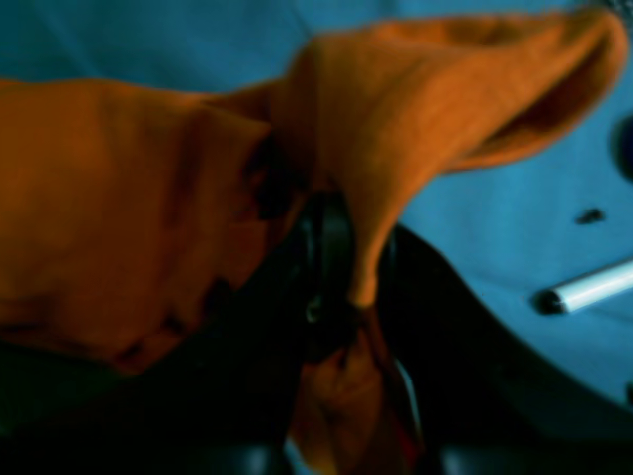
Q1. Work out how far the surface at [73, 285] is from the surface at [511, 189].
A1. 265 mm

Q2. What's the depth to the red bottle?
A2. red bottle not found

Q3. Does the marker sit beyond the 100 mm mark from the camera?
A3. yes

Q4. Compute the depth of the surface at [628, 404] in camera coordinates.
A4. 237 mm

